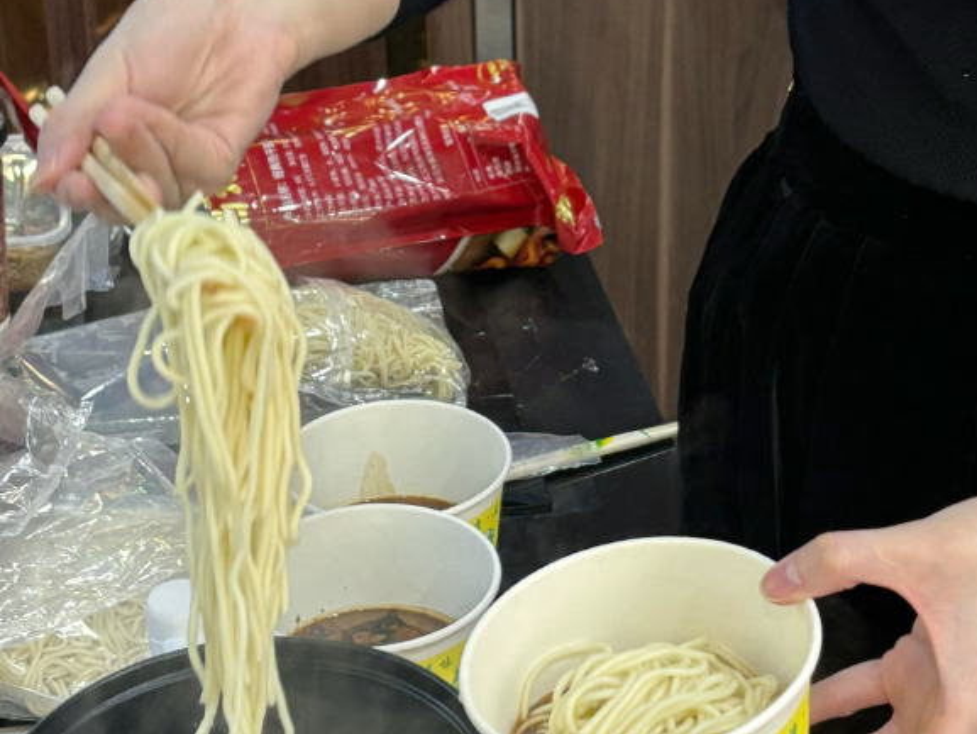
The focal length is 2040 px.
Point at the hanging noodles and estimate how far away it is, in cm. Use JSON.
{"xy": [229, 485], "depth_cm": 85.2}
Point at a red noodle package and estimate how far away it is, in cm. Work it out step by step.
Pixel: (410, 180)
Opposite edges: (214, 197), (576, 180)
Size in pixels = sqrt((576 - 214)^2 + (197 - 180)^2) = 362 px
Actual size ≈ 27.0 cm
Depth = focal length * actual size / size in pixels = 2040 * 27.0 / 362 = 152.2 cm
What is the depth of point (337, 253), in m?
1.50
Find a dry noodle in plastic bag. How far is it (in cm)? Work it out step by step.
Pixel: (378, 343)
Opposite edges: (300, 321), (466, 368)
Size in pixels = sqrt((466 - 300)^2 + (368 - 321)^2) = 173 px
Actual size ≈ 11.4 cm
Depth = focal length * actual size / size in pixels = 2040 * 11.4 / 173 = 134.4 cm
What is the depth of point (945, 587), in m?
0.83
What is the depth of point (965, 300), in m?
1.06
